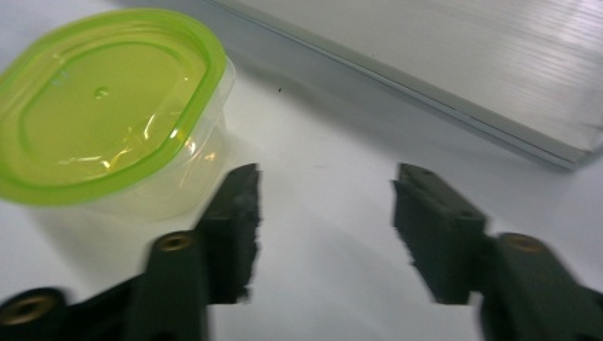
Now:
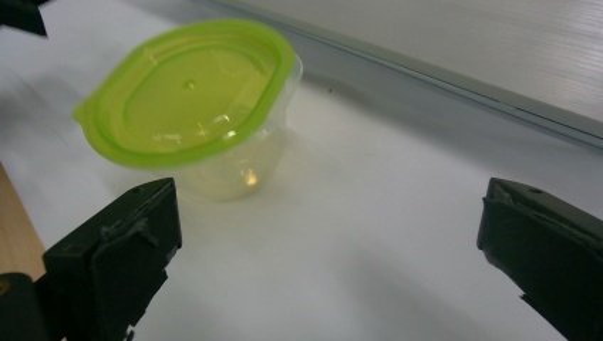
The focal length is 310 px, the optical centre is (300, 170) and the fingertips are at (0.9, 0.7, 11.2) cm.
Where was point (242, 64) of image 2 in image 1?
[166, 64]
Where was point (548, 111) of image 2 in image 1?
[501, 122]
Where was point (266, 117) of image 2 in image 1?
[195, 127]
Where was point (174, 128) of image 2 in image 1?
[87, 149]
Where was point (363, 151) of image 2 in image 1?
[310, 160]
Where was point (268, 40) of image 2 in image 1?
[193, 36]
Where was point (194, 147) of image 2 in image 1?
[116, 170]
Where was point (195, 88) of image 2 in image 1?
[109, 96]
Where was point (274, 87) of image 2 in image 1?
[205, 91]
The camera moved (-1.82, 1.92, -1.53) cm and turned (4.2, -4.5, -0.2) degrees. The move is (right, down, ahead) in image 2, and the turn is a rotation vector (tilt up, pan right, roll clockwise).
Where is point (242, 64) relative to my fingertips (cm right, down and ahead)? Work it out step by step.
In image 1: (166, 64)
Lens distortion: small
Without the rotation = (166, 64) rotated by (-4.2, 4.5, 0.2) degrees = (197, 91)
Parallax in x = 197 - 242 = -45 px
Pixels from centre = 197 - 300 = -103 px
Depth = (focal length * move right - pixels from centre * move ahead) / parallax = (310 * (-1.82) - (-103) * (-1.53)) / (-45) = (-564.2 - 157.59) / (-45) = -721.79 / (-45) = 16.0 cm
Right of the camera = (x - centre x) * depth / focal length = (242 - 300) * 16.0 / 310 = -3.0 cm
Down from the camera = (y - centre y) * depth / focal length = (64 - 170) * 16.0 / 310 = -5.5 cm
Offset = (right, down, depth) - fingertips = (-3.0, -5.5, 16.0) - (0.9, 0.7, 11.2) = (-3.9, -6.2, 4.8) cm
Would closing now pinch that exact spot? no
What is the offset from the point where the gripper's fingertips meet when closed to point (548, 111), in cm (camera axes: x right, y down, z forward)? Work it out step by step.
In image 1: (501, 122)
Lens distortion: small
Without the rotation = (501, 122) rotated by (-4.2, 4.5, 0.2) degrees = (536, 144)
Parallax in y = 144 - 111 = 33 px
Pixels from centre = 144 - 170 = -26 px
Depth = (focal length * move down - pixels from centre * move ahead) / parallax = (310 * 1.92 - (-26) * (-1.53)) / 33 = (595.2 - 39.78) / 33 = 555.42 / 33 = 16.8 cm
Right of the camera = (x - centre x) * depth / focal length = (548 - 300) * 16.8 / 310 = 13.4 cm
Down from the camera = (y - centre y) * depth / focal length = (111 - 170) * 16.8 / 310 = -3.2 cm
Offset = (right, down, depth) - fingertips = (13.4, -3.2, 16.8) - (0.9, 0.7, 11.2) = (12.5, -3.9, 5.6) cm
Would closing now pinch that exact spot? no
